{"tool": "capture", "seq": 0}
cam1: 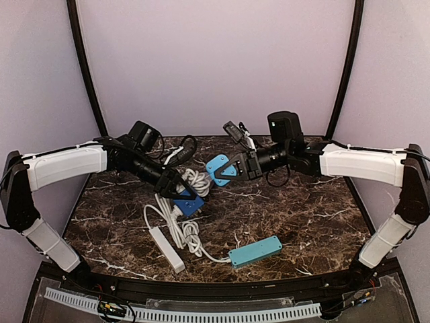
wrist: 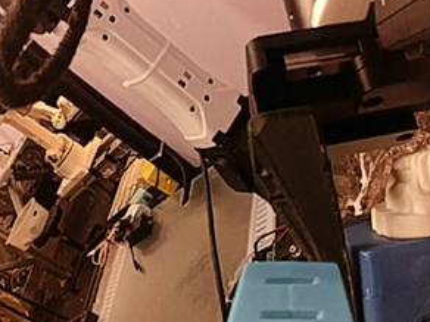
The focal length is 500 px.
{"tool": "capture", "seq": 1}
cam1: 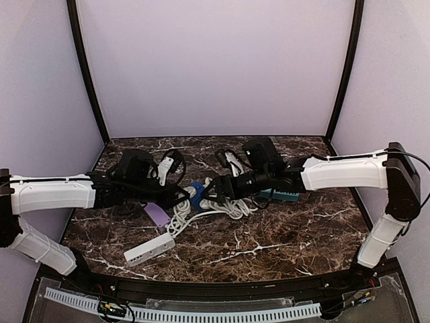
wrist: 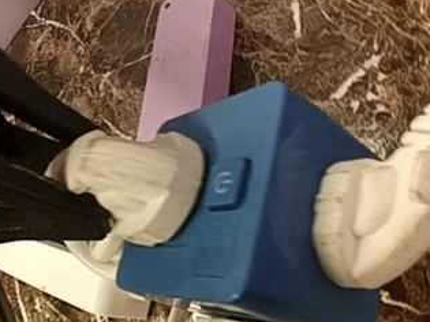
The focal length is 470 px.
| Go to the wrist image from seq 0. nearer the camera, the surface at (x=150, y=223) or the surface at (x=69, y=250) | surface at (x=150, y=223) |
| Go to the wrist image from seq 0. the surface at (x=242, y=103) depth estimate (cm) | 51 |
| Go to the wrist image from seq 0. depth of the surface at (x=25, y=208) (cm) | 349 |
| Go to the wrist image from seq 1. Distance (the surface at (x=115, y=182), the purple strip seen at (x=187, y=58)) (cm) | 20 |
